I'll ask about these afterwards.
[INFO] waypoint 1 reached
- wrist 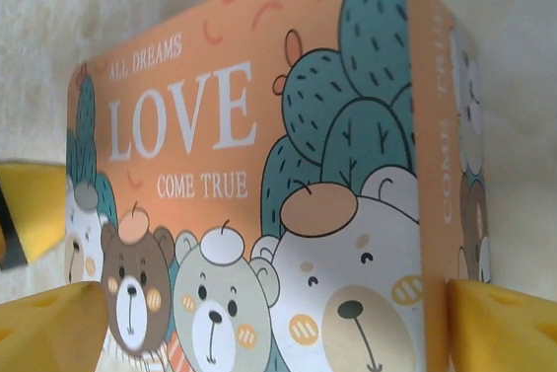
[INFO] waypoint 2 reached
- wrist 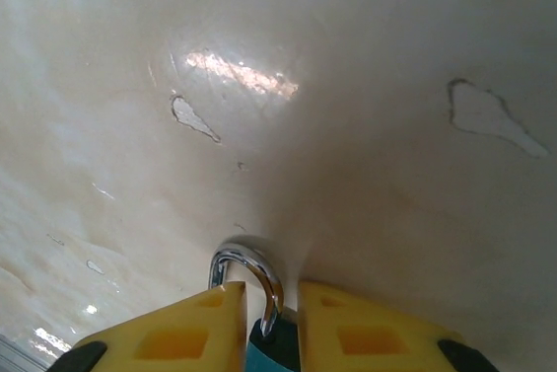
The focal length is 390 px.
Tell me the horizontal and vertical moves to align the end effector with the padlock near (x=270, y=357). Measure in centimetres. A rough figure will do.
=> 0 centimeters left, then 1 centimeter down
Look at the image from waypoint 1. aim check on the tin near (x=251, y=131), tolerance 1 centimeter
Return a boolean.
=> false
